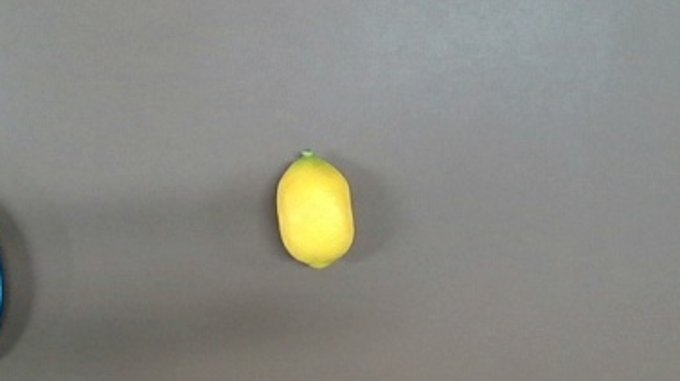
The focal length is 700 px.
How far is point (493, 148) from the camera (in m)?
0.575
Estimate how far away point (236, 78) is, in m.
0.568
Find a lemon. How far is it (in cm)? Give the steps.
Position in the image: (317, 218)
Endpoints: (308, 151), (321, 267)
Apparent size = sqrt((321 - 308)**2 + (267 - 151)**2) = 117 px
True size ~ 9.2 cm
Depth = focal length * true size / apparent size = 700 * 9.2 / 117 = 55.0 cm
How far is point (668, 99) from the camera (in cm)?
56.4
